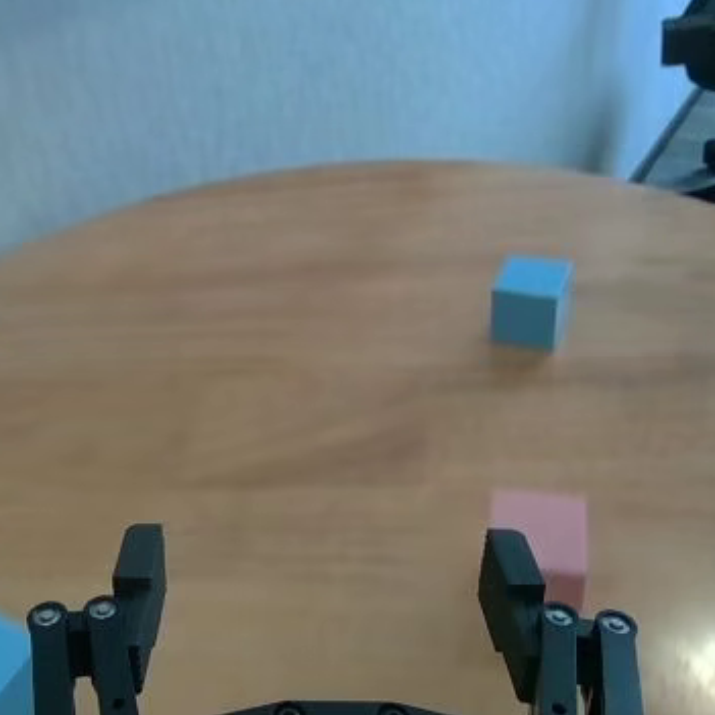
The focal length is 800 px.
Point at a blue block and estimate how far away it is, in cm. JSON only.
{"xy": [534, 288], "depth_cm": 36.0}
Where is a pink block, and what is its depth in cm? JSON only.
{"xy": [548, 518], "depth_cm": 25.8}
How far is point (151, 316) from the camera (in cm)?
44.7
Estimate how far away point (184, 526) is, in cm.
32.0
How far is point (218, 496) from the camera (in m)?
0.33
